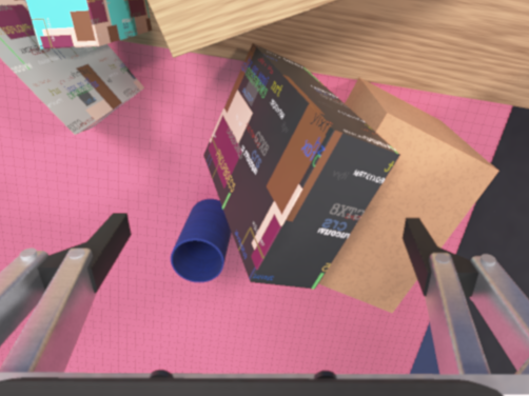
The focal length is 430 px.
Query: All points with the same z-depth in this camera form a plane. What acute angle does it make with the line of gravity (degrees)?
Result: 63°
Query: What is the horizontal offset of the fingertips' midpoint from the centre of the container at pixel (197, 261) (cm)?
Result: 13.3 centimeters
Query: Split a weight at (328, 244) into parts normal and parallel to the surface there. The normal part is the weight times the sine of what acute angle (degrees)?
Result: 68°
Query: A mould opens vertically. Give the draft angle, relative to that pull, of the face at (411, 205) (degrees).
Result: 90°
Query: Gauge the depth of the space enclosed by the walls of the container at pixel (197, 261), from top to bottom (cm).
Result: 6.8 centimeters
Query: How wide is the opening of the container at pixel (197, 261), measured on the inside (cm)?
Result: 4.0 centimeters
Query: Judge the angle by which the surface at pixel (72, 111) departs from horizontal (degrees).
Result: 90°
